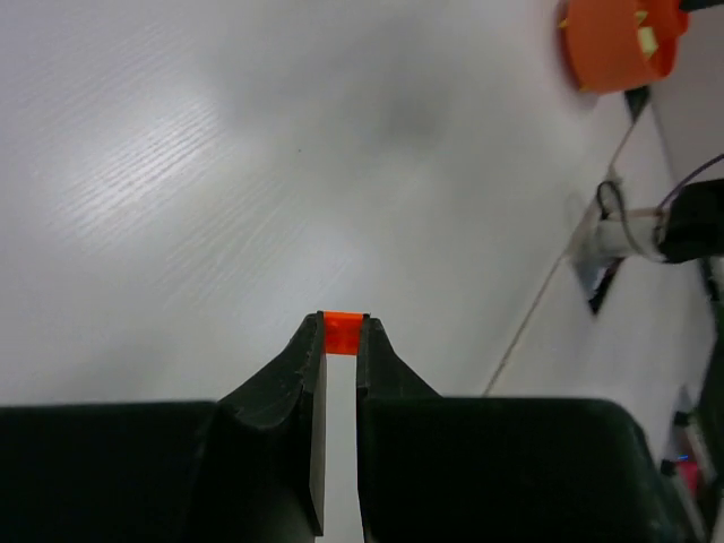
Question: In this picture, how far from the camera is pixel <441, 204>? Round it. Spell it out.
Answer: forty-three centimetres

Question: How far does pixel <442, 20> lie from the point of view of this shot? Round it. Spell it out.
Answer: forty-three centimetres

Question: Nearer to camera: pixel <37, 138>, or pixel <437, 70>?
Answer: pixel <37, 138>

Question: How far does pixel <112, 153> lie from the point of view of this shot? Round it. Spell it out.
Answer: twenty-five centimetres

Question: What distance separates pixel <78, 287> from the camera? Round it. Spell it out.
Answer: twenty-four centimetres

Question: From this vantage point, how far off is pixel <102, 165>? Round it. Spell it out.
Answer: twenty-five centimetres

